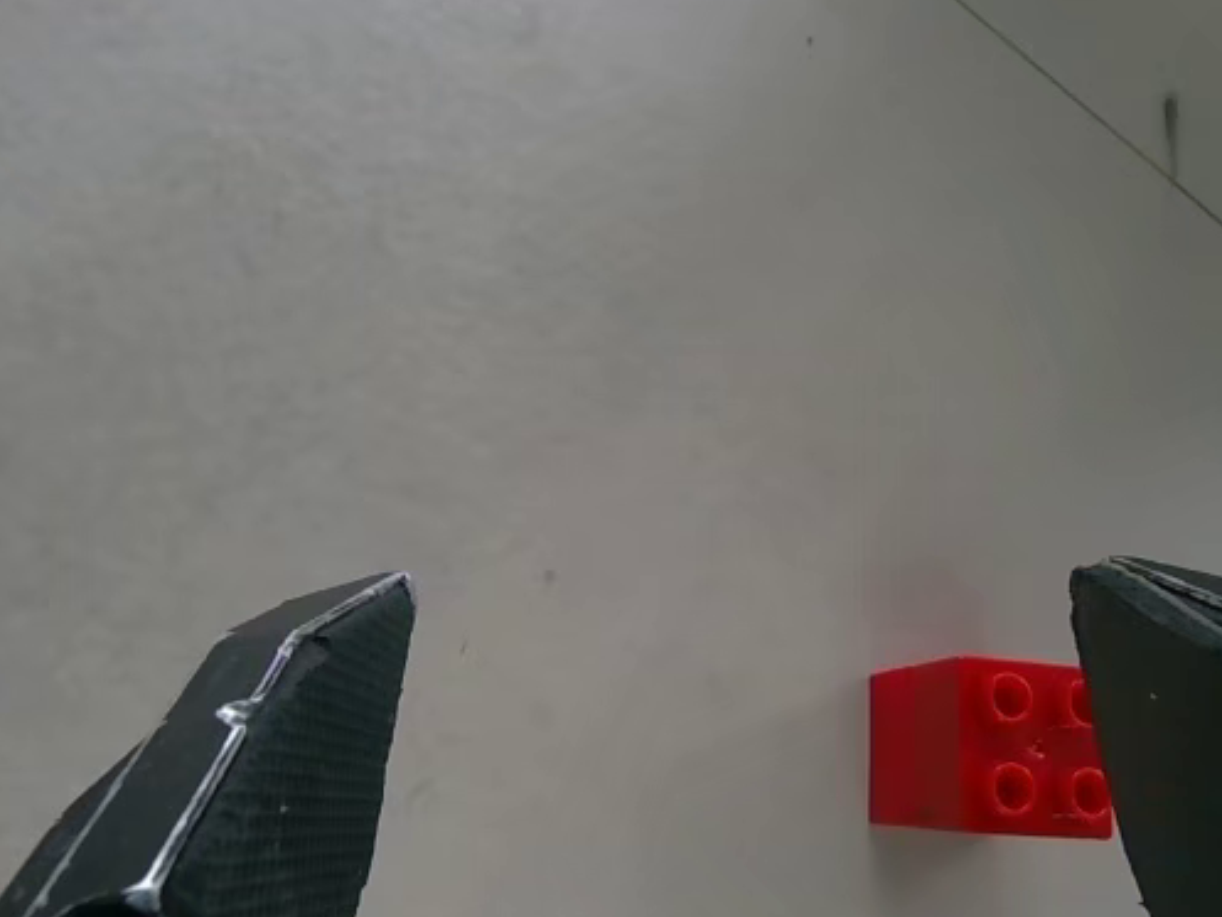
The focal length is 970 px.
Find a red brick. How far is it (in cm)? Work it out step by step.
Pixel: (992, 746)
Endpoints: (990, 657), (990, 834)
Size in pixels = 834 - 657 = 177 px
True size ≈ 3.1 cm
Distance from the camera = focal length × true size / size in pixels = 970 × 3.1 / 177 = 17.0 cm
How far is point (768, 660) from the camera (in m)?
0.195
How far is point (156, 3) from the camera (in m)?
0.189
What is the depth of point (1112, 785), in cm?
9.5
